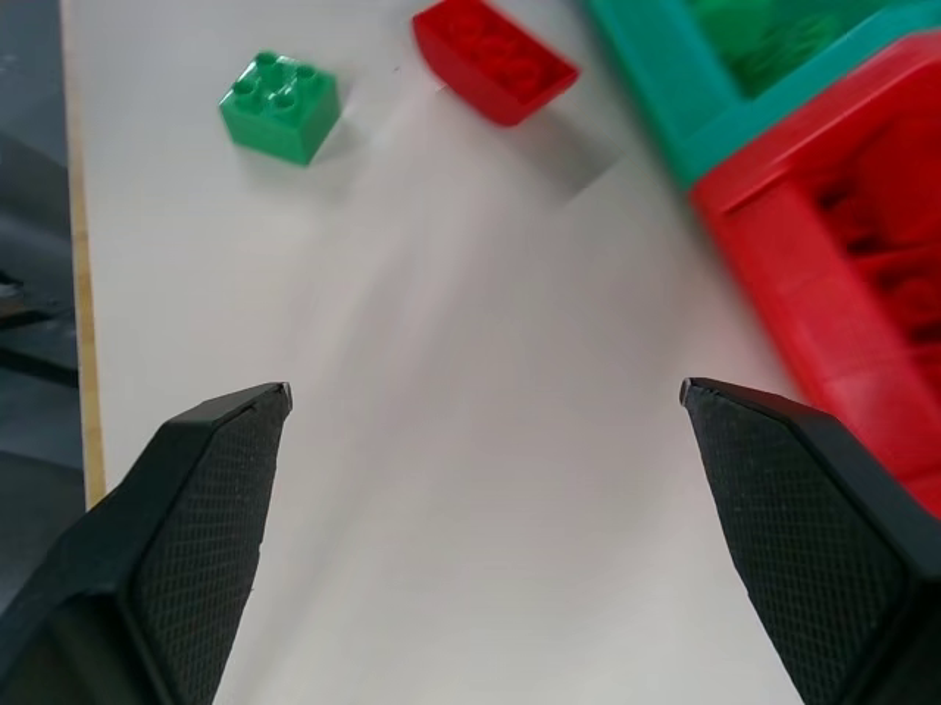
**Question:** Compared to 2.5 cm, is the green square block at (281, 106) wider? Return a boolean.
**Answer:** True

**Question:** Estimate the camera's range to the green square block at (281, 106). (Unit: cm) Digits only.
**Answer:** 21.3

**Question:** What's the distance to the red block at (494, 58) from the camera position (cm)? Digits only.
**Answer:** 22.4

